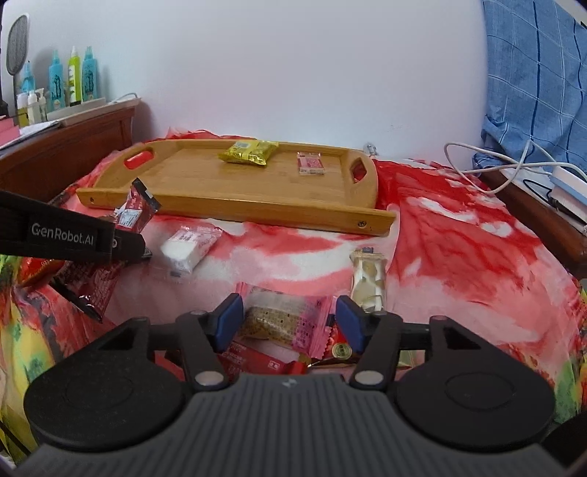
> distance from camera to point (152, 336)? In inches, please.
About 3 in from the camera.
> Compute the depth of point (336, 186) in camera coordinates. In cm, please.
That's 34 cm.
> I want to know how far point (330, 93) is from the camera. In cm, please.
Approximately 60 cm.
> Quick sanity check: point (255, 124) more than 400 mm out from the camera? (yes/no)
Yes.
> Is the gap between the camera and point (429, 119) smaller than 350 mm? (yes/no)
No.
